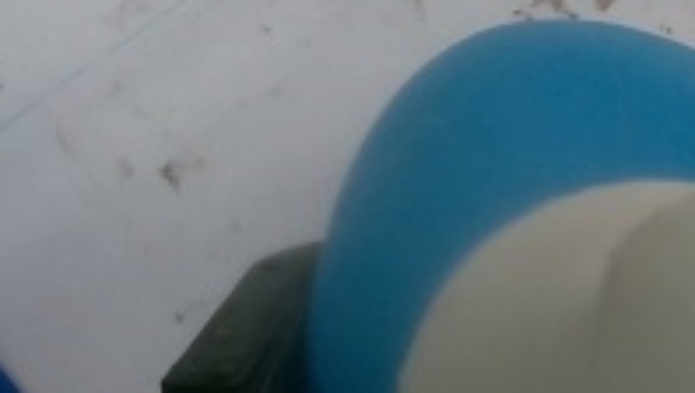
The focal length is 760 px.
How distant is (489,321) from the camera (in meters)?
0.060

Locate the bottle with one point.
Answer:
[549,264]

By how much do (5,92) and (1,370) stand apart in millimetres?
83

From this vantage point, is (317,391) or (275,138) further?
(275,138)

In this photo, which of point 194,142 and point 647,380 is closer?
point 647,380

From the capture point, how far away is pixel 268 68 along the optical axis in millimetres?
238

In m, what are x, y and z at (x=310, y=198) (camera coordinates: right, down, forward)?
(-0.010, 0.001, 0.236)

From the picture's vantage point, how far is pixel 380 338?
0.244 feet

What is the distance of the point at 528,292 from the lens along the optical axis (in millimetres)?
59

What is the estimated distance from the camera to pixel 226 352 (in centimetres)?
7.9

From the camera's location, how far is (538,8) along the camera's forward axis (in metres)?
0.230

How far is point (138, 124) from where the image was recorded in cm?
24.2

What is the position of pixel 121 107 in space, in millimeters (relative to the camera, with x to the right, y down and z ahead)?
(-66, -26, 243)

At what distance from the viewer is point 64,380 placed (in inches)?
9.52

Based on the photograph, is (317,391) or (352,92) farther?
(352,92)

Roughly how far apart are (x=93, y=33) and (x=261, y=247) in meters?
0.081

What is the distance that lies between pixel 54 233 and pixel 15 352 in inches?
1.49

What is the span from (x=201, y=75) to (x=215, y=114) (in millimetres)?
12
